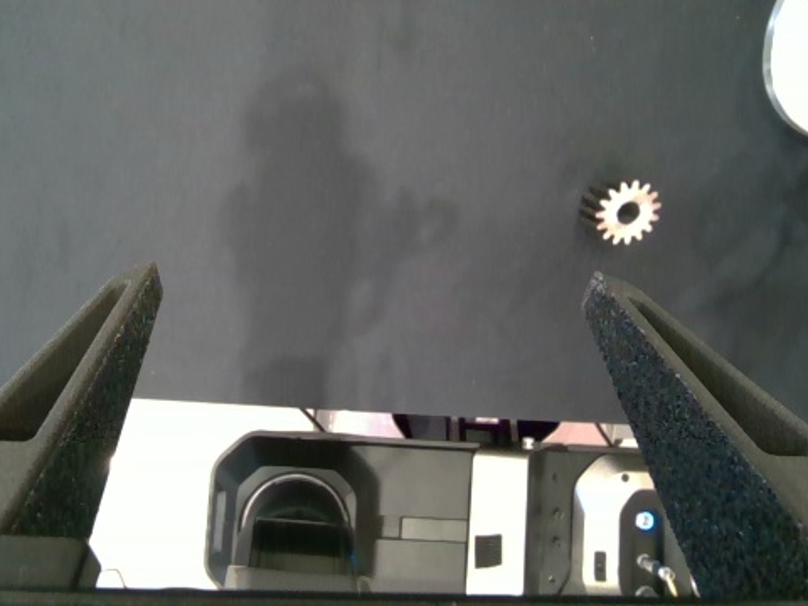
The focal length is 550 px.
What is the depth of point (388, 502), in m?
0.486
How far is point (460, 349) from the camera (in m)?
0.413
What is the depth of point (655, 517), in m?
0.513
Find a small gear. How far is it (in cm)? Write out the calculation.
Position in the image: (618, 209)
Endpoints: (616, 189), (629, 243)
Apparent size = sqrt((629 - 616)^2 + (243 - 189)^2) = 56 px
Physical size ≈ 3.8 cm
Depth = focal length * physical size / apparent size = 550 * 3.8 / 56 = 37.3 cm
